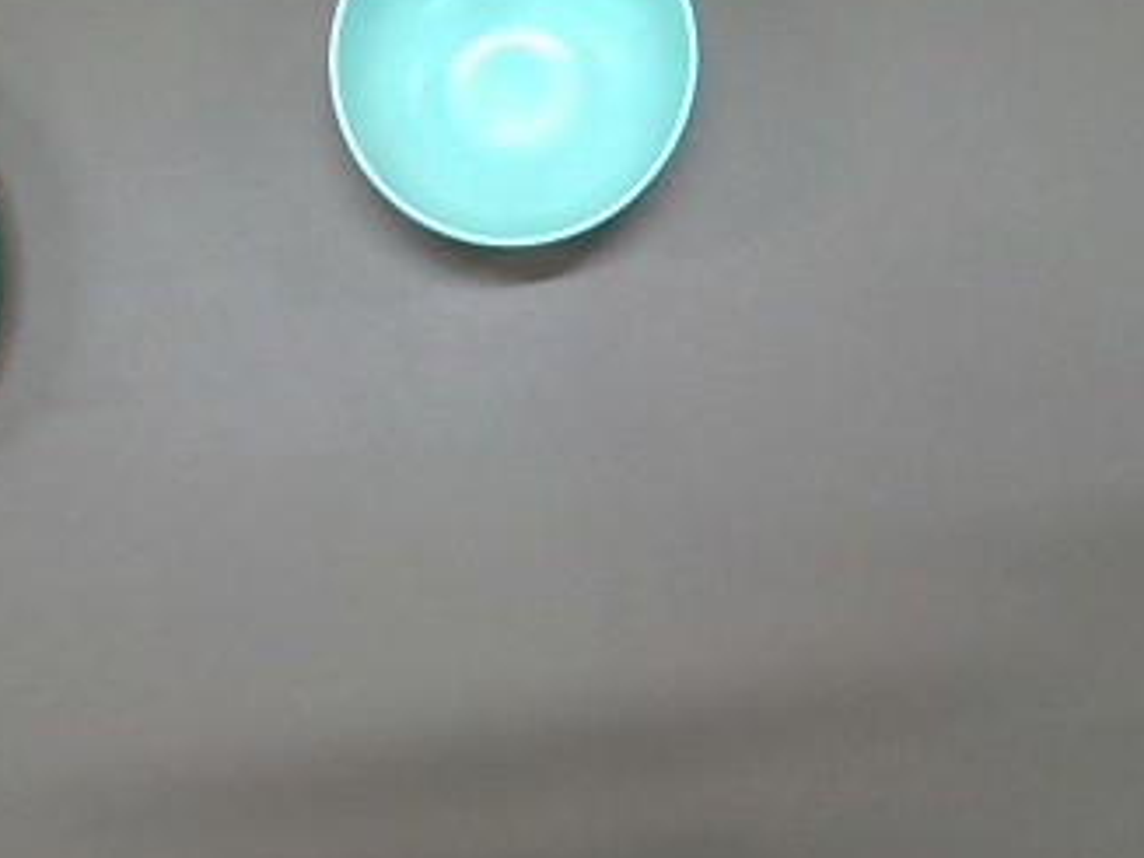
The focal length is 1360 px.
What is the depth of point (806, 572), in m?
0.559
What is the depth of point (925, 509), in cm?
55.5
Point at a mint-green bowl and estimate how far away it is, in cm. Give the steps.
Location: (512, 26)
Opposite edges: (330, 59), (697, 59)
Size in the image = 697 - 330 = 367 px
Real size ≈ 13.5 cm
Distance from the camera = focal length * real size / size in the image = 1360 * 13.5 / 367 = 50.0 cm
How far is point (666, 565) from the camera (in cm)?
56.0
